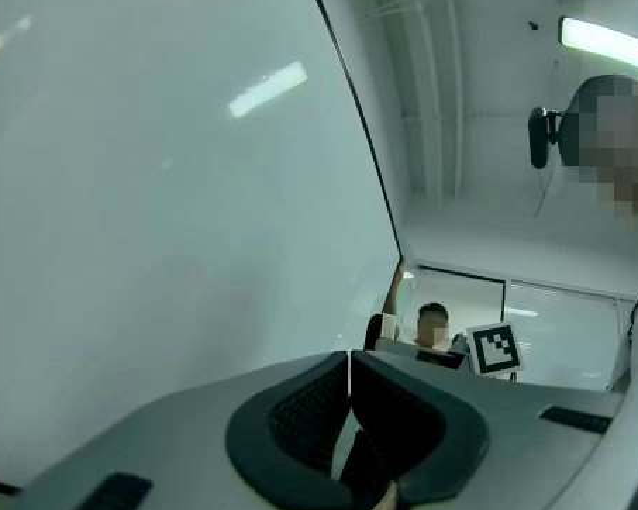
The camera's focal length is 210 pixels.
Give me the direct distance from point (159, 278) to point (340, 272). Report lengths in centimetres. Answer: Best guess: 38.3 centimetres.
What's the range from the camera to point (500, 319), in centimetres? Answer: It's 150.5 centimetres away.
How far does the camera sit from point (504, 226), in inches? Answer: Roughly 75.0 inches.
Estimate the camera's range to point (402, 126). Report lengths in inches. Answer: That's 77.4 inches.
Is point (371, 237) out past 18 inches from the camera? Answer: Yes
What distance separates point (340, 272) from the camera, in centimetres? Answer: Its depth is about 51.7 centimetres.
